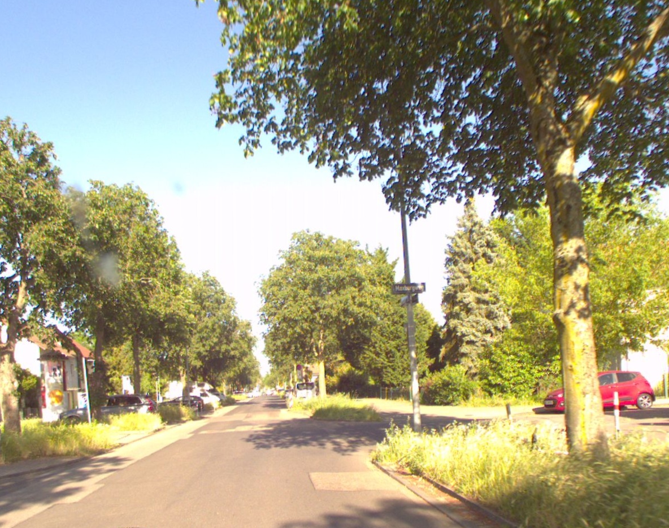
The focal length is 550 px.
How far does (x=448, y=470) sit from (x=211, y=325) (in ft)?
131

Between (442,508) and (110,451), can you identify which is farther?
(110,451)

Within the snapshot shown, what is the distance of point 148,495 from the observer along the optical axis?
7.44m

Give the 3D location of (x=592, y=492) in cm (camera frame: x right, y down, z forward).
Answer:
(221, 195, 477)

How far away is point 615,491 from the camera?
4.68 m

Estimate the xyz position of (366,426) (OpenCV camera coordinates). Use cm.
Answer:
(109, 556, 1876)

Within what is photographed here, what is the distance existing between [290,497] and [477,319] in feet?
128

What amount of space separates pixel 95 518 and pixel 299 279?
92.0 feet

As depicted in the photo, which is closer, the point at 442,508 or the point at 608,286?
the point at 442,508

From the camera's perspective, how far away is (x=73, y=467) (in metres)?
11.1

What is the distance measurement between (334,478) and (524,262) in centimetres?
2168

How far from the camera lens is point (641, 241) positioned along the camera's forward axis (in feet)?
74.6

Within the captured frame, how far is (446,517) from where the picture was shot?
6078 millimetres

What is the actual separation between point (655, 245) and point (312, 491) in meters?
20.5

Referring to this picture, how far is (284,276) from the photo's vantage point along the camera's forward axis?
35.2m

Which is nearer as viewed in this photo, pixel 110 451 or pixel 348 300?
pixel 110 451

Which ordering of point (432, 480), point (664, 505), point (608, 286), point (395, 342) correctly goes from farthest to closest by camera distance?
point (395, 342) → point (608, 286) → point (432, 480) → point (664, 505)

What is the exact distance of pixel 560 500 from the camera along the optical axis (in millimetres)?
5085

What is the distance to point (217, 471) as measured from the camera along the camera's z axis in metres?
9.78

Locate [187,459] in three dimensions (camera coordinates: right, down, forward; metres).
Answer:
(-3.34, 4.34, 11.64)

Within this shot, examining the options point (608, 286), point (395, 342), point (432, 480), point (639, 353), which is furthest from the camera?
point (395, 342)

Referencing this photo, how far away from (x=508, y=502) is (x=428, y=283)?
6.68 meters

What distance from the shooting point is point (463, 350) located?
4465cm
